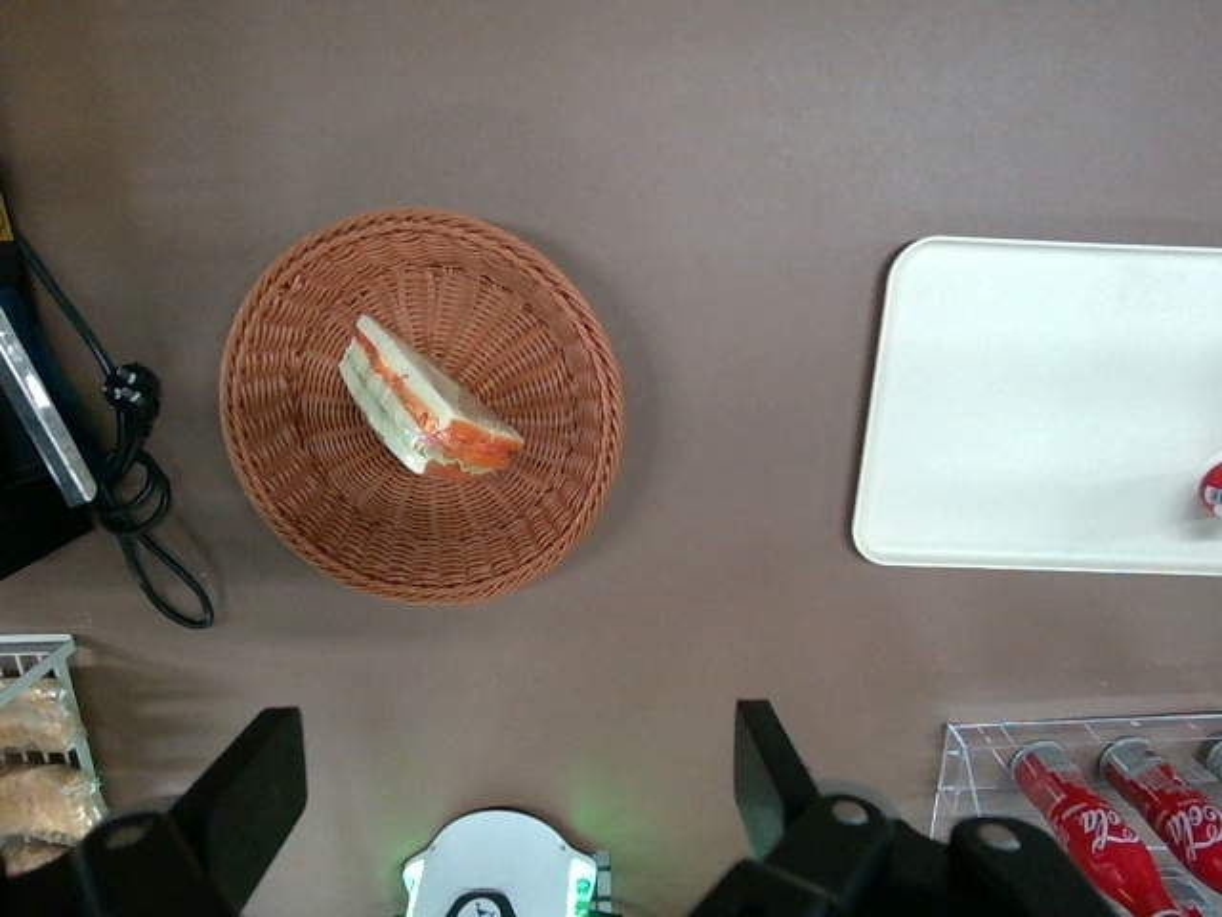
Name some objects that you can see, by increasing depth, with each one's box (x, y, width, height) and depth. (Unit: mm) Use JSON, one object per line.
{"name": "sandwich", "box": [340, 315, 185, 165], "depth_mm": 494}
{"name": "brown wicker basket", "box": [221, 210, 401, 394], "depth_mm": 562}
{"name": "red soda bottle", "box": [1010, 741, 172, 176], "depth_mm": 566}
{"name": "red soda bottle", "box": [1100, 737, 122, 155], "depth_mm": 591}
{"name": "white tray", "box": [853, 237, 369, 338], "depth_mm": 591}
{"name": "plastic wrapped sandwich", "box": [0, 678, 84, 75], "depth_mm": 632}
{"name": "plastic wrapped sandwich", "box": [0, 764, 105, 80], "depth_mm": 637}
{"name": "white wire basket", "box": [930, 713, 292, 196], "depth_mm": 690}

